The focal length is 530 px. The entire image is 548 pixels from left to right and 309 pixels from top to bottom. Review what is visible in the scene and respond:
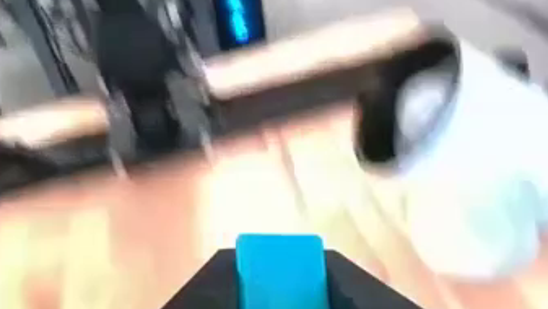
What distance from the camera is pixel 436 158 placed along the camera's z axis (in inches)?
13.80

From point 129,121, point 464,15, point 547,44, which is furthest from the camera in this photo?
point 464,15

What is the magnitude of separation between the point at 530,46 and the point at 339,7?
39.13 inches

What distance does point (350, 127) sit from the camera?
62.4 cm

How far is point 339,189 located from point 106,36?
11.02 inches

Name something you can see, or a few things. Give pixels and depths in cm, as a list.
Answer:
- white roll (480, 161): 35.8 cm

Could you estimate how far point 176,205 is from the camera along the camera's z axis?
0.561 meters

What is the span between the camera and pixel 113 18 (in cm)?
52.4

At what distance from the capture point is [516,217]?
39.5cm

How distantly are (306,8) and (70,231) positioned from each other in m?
2.574

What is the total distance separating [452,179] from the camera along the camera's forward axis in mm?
365

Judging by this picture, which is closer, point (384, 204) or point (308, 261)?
point (308, 261)

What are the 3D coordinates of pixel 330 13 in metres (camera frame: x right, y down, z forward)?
(0.292, -0.736, 2.857)

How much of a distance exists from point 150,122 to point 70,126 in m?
0.170

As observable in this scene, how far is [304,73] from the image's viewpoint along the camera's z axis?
0.717 m

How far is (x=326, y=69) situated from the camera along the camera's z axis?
710 mm

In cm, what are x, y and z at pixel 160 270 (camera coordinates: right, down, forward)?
(-10.8, 11.0, 49.0)

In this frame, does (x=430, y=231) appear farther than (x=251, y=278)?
Yes
